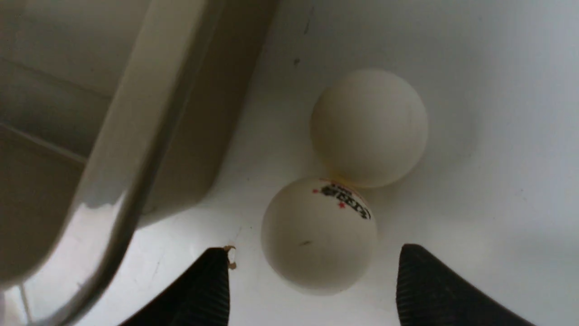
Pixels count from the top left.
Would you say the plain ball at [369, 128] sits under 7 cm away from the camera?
Nope
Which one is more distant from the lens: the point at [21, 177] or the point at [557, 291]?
The point at [21, 177]
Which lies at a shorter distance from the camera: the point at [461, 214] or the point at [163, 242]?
The point at [461, 214]
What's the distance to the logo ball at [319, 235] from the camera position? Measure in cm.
12.5 cm
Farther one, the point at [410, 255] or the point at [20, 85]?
The point at [20, 85]
